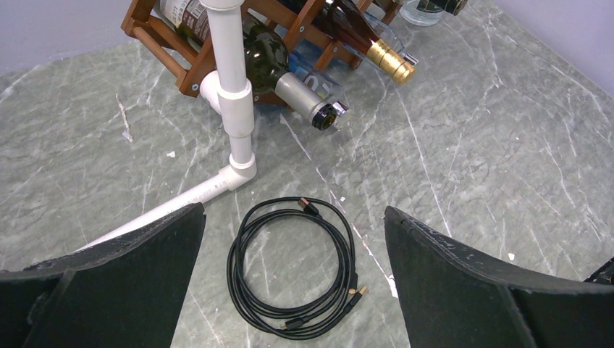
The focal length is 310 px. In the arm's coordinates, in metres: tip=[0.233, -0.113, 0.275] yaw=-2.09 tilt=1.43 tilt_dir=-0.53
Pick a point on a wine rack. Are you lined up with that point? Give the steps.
Wine rack: pixel (143, 27)
Going straight down, the gripper lands at: (283, 304)
Error right in the picture ≈ -0.176 m
Error up in the picture ≈ 0.268 m
Picture right, in the arm's axes = (cos(yaw), sin(yaw)) = (cos(-2.09), sin(-2.09)) = (-0.496, -0.868)
Picture up, in the arm's axes = (-sin(yaw), cos(yaw)) = (0.868, -0.496)
Move = error right × picture right + error up × picture up = -0.176 × (-0.496, -0.868) + 0.268 × (0.868, -0.496) = (0.320, 0.020) m
Goal = tip + move = (0.233, -0.113) + (0.320, 0.020) = (0.553, -0.093) m
Length of the move = √(0.320² + 0.020²) = 0.321 m
Lined up (within 0.02 m)? 0.321 ≥ 0.02, so no
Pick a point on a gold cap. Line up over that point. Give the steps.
Gold cap: pixel (382, 54)
Going straight down, the gripper lands at: (283, 304)
Error right in the picture ≈ 0.114 m
Error up in the picture ≈ 0.285 m
Picture right, in the arm's axes = (cos(yaw), sin(yaw)) = (cos(-2.09), sin(-2.09)) = (-0.496, -0.868)
Picture up, in the arm's axes = (-sin(yaw), cos(yaw)) = (0.868, -0.496)
Move = error right × picture right + error up × picture up = 0.114 × (-0.496, -0.868) + 0.285 × (0.868, -0.496) = (0.191, -0.240) m
Goal = tip + move = (0.233, -0.113) + (0.191, -0.240) = (0.424, -0.353) m
Length of the move = √(0.191² + (-0.240)²) = 0.307 m
Lined up to begin with (within 0.02 m)? 0.307 ≥ 0.02, so no
